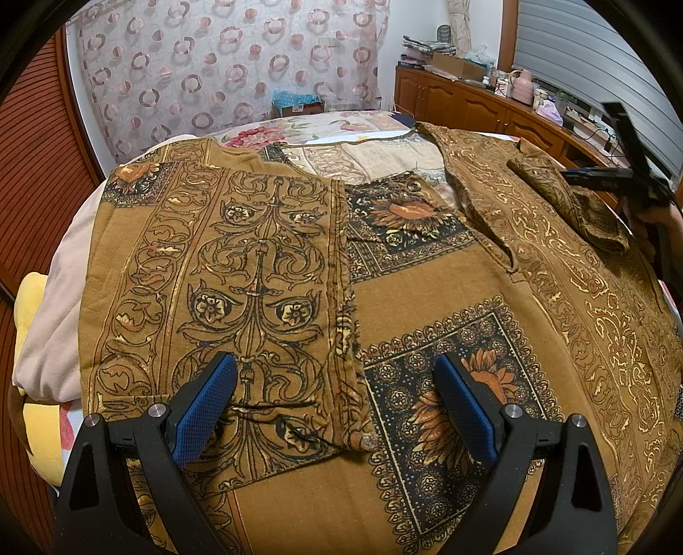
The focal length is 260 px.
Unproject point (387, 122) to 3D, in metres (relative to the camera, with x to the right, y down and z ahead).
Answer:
(0.250, -0.773, 1.053)

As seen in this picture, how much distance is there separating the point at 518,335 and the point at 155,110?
6.771 feet

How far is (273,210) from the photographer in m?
0.161

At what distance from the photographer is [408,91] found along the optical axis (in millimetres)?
1542

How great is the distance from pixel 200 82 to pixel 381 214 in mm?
1864

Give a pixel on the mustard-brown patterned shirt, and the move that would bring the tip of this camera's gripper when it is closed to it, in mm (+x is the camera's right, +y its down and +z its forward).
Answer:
(427,299), offset (48, -28, -1)

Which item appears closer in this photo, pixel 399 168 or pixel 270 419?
pixel 270 419

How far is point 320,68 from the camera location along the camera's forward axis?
1378 millimetres

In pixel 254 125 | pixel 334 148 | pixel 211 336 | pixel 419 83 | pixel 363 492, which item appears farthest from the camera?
pixel 419 83

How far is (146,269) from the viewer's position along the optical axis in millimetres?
112

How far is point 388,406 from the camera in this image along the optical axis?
0.325 feet

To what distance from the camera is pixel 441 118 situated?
139.0cm

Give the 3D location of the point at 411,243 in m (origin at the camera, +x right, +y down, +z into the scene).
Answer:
(0.046, -0.026, 0.151)

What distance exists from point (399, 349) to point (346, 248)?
0.064m

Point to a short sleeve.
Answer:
(568, 201)

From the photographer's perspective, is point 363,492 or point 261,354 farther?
point 261,354

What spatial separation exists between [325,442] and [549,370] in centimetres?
11.9

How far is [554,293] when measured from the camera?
127 millimetres

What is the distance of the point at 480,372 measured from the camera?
0.105 meters
